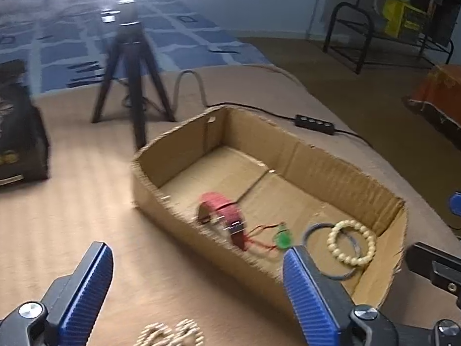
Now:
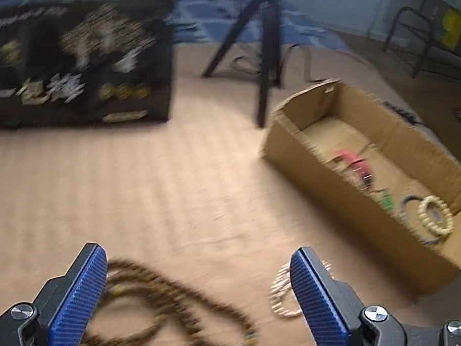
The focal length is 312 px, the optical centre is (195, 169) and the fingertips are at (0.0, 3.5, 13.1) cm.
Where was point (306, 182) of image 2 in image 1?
[175, 234]
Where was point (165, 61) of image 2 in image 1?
[27, 124]
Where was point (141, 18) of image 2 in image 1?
out of view
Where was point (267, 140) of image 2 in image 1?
[134, 190]
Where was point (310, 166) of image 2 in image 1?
[170, 218]
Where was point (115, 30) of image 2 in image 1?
out of view
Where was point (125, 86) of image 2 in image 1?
out of view
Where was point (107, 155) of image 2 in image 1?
out of view
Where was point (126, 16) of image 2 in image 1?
out of view
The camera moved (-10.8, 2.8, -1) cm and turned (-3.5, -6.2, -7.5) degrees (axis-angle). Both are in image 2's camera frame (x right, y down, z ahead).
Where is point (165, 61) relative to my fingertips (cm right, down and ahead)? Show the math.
Same point in image 1: (27, 124)
Lens distortion: too large to triangulate
Depth by eye ≈ 32.2 cm
Right of the camera ≈ -3.2 cm
Down from the camera ≈ -11.7 cm
From the fingertips = (right, down, depth) − fingertips = (-3.2, -11.7, 32.2) − (0.0, 3.5, 13.1) = (-3.2, -15.2, 19.1) cm
Is that point where the fingertips would close? no
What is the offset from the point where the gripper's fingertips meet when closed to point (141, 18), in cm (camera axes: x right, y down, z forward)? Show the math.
Same point in image 1: out of view, so can't triangulate
Depth by eye ≈ 29.1 cm
Right of the camera ≈ -5.5 cm
Down from the camera ≈ -15.5 cm
From the fingertips = (right, down, depth) − fingertips = (-5.5, -15.5, 29.1) − (0.0, 3.5, 13.1) = (-5.5, -19.0, 16.0) cm
Is that point where the fingertips would close? no
